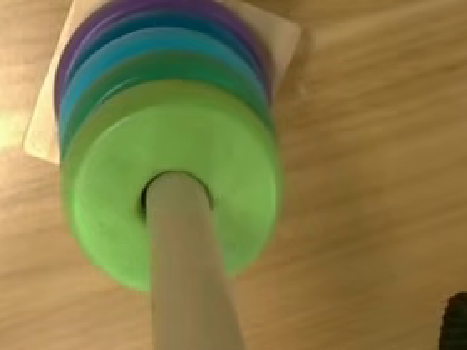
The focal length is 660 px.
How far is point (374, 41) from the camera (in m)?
0.270
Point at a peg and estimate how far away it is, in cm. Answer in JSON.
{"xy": [196, 322], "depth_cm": 9.7}
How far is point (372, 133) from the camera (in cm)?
28.0
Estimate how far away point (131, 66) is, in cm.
16.8
